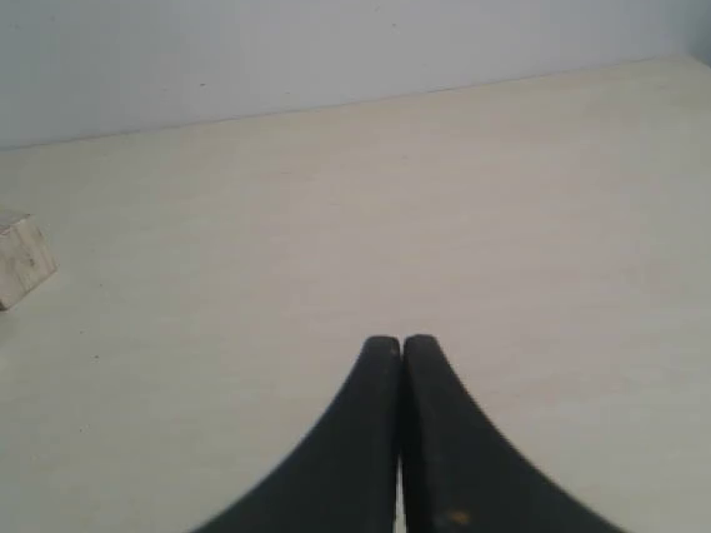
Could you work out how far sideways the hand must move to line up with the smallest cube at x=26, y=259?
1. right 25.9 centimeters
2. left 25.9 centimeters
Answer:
2
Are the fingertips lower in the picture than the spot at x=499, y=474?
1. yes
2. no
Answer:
2
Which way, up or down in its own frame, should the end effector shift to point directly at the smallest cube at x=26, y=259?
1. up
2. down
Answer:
2
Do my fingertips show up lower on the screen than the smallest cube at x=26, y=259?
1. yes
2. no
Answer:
1
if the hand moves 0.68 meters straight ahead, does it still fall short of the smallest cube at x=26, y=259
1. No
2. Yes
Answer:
1
